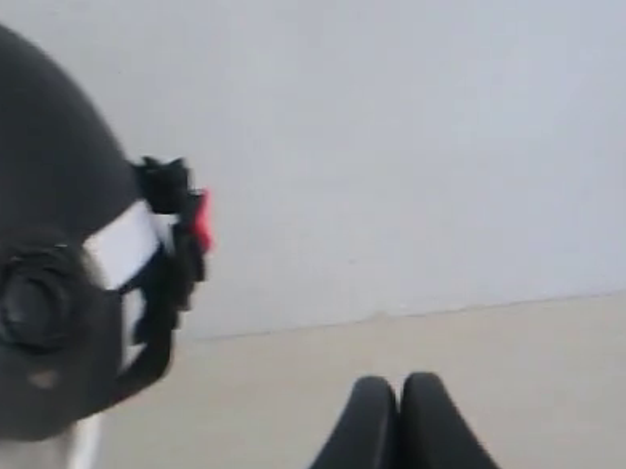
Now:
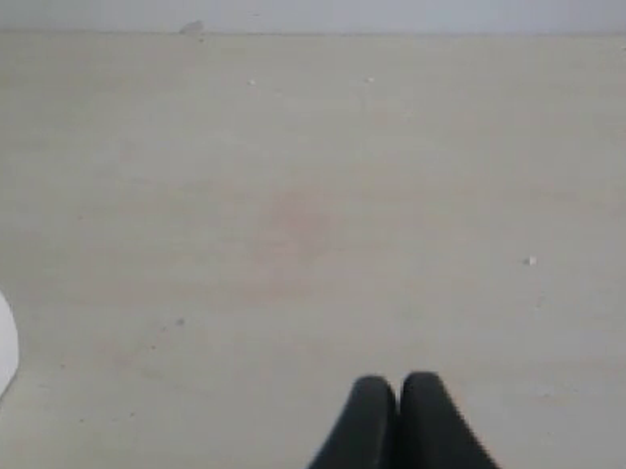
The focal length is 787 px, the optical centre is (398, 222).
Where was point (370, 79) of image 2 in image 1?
[546, 358]
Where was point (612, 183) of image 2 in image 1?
out of view
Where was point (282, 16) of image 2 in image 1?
[456, 302]
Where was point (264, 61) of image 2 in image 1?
[447, 349]
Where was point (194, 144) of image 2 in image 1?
hidden
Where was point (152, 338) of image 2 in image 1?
out of view
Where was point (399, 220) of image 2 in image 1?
out of view
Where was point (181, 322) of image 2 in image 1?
out of view
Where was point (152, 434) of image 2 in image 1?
out of view
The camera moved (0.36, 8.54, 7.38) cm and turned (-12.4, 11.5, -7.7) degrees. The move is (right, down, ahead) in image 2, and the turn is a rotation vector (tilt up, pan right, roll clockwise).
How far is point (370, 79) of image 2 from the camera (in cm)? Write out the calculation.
Same point in image 1: (546, 358)
Lens distortion: small
Corrected for the turn = (546, 358) rotated by (12.4, -11.5, 7.7) degrees = (378, 193)
Shift in y = 193 - 79 = 114 px
Pixels from centre = 193 - 222 = -29 px
Depth = (focal length * move down - pixels from centre * move ahead) / shift = (787 * 8.54 - (-29) * 7.38) / 114 = (6720.98 - (-214.02)) / 114 = 6935 / 114 = 60.8 cm
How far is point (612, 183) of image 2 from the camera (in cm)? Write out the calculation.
Same point in image 1: out of view, so can't triangulate
Depth: about 49.0 cm
